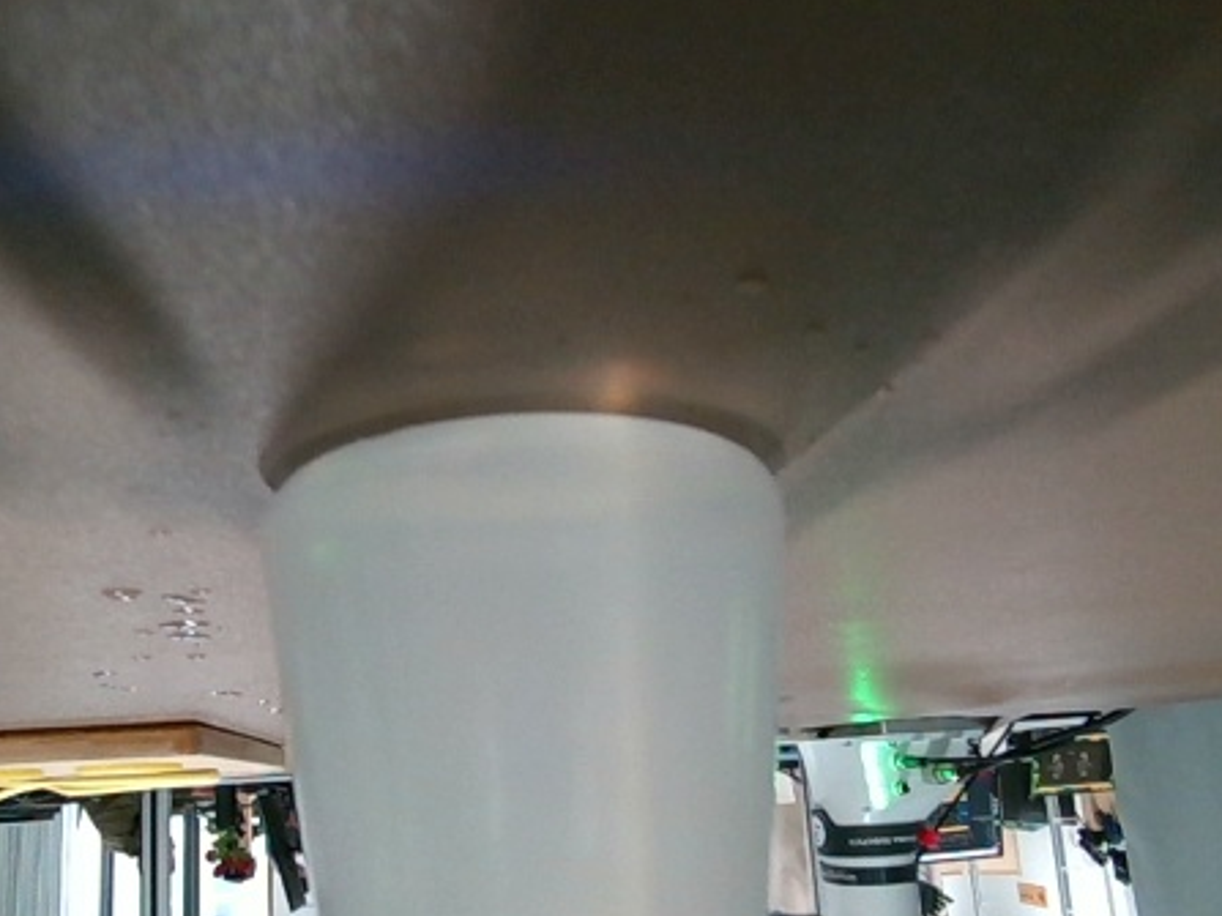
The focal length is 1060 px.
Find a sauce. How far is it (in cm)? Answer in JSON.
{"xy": [526, 772], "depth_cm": 11.8}
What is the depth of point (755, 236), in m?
0.08
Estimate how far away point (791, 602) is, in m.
0.28
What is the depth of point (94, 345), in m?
0.09
